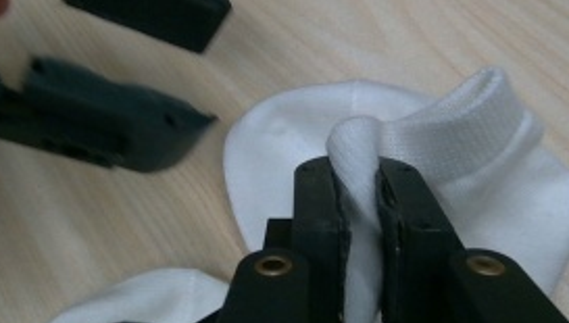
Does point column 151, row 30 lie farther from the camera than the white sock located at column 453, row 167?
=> yes
